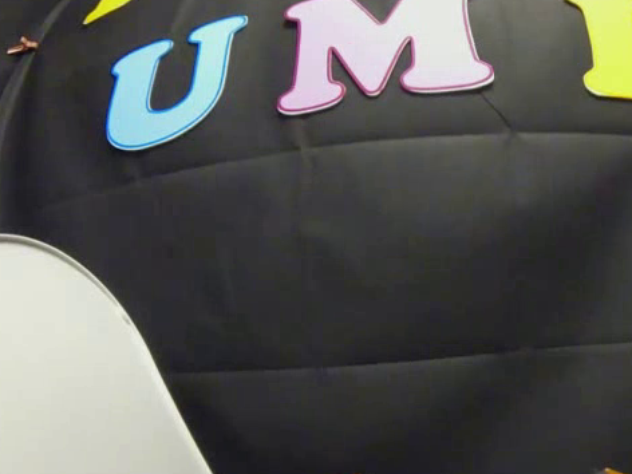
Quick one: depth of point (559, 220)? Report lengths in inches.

22.9 inches

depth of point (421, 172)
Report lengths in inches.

25.7 inches

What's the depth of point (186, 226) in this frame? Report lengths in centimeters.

76.0 centimeters

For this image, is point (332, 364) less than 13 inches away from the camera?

no

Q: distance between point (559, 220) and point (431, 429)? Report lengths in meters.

0.422 meters

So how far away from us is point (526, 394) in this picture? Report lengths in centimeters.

56.3 centimeters

